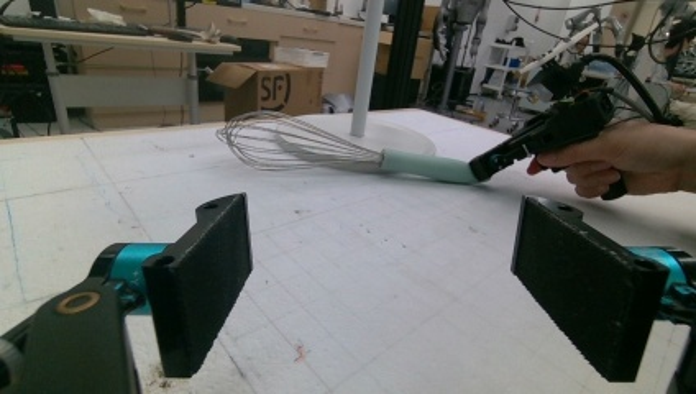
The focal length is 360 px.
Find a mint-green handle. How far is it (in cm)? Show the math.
Location: (448, 169)
Edges: (383, 160), (471, 173)
Span in the image = sqrt((471 - 383)^2 + (173 - 160)^2) = 89 px
Physical span: about 9.9 cm
Depth = focal length * physical span / span in the image = 360 * 9.9 / 89 = 40.0 cm
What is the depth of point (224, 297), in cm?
8.9
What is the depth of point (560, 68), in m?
0.335
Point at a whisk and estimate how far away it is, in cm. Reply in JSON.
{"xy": [274, 140], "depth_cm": 43.8}
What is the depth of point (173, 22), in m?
1.796
